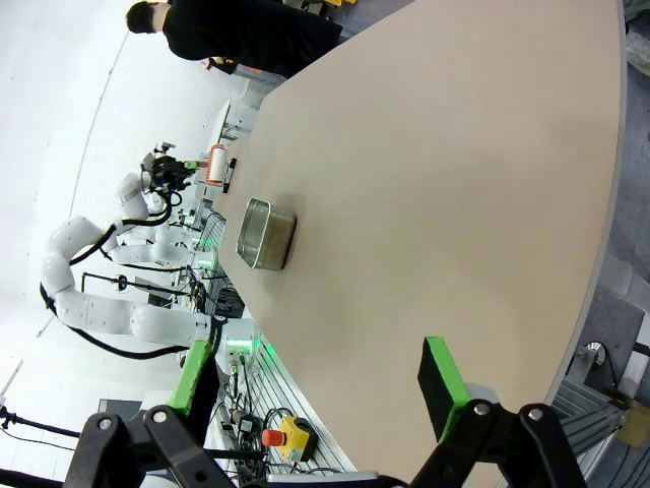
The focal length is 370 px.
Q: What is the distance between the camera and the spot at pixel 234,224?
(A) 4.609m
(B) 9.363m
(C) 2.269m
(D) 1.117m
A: D
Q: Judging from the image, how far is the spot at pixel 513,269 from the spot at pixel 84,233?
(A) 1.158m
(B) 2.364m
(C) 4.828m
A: A
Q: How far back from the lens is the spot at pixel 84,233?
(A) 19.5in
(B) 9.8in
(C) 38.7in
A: C
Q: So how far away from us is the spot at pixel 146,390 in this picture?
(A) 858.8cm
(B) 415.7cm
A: B
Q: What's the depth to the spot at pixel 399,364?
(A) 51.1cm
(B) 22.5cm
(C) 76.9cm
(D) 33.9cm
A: D
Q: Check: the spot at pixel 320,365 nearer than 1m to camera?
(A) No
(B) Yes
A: B
